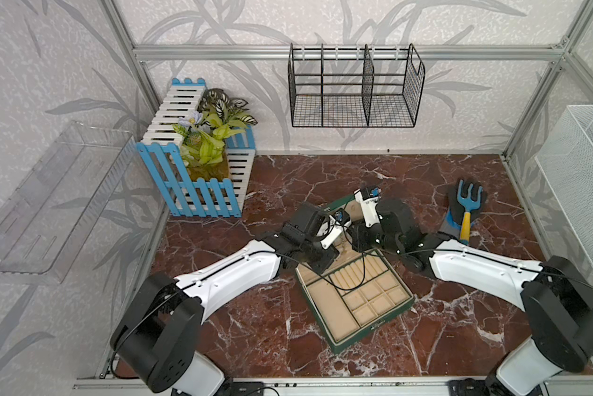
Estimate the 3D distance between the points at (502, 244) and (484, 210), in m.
0.119
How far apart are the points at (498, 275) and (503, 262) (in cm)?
2.5
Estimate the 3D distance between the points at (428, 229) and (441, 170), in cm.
25.2
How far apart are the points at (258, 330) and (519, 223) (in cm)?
81.5
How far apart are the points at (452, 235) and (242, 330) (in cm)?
62.1
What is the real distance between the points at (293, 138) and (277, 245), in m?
0.663
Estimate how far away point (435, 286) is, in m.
0.922
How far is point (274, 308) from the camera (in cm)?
88.4
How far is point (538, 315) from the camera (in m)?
0.457
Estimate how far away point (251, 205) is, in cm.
109.3
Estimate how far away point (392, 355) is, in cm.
81.3
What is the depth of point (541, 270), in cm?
49.3
